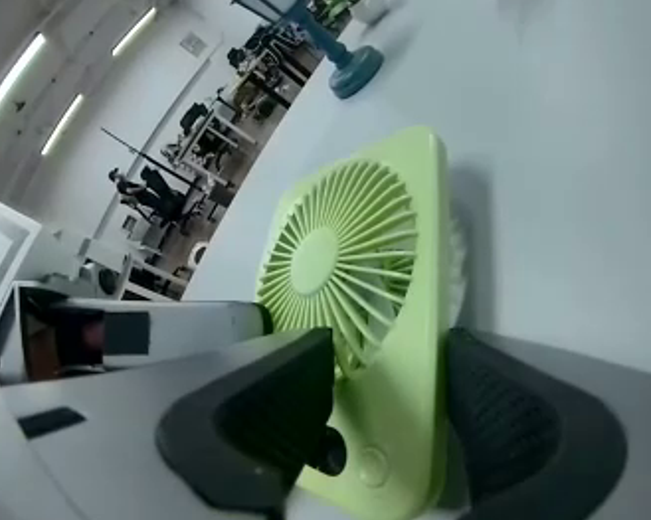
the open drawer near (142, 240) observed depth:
Open drawer not visible.
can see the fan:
Yes.
